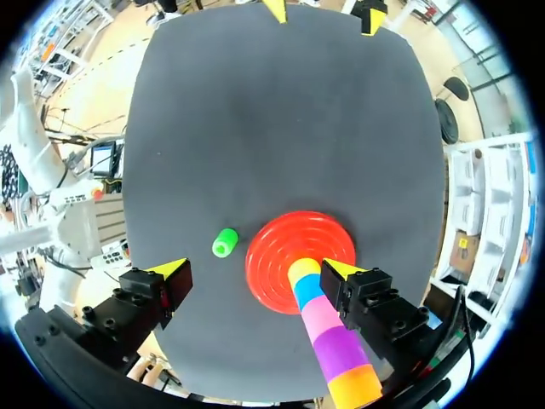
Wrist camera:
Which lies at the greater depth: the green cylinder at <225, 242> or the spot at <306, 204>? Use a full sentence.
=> Looking at the green cylinder at <225, 242> and the spot at <306, 204>, the one further back is the spot at <306, 204>.
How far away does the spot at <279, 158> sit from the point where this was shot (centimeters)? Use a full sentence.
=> From where the picture was taken, the spot at <279, 158> is about 25 centimeters away.
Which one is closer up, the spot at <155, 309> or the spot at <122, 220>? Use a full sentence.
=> Looking at the spot at <155, 309> and the spot at <122, 220>, what sits nearer the lens is the spot at <155, 309>.
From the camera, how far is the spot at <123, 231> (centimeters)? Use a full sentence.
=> Looking through the camera, the spot at <123, 231> is about 44 centimeters away.
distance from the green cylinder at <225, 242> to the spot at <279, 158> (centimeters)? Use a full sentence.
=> Going straight from the green cylinder at <225, 242> to the spot at <279, 158> covers 13 centimeters.
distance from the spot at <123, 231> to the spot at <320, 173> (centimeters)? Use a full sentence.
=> The Euclidean distance from the spot at <123, 231> to the spot at <320, 173> measures 58 centimeters.
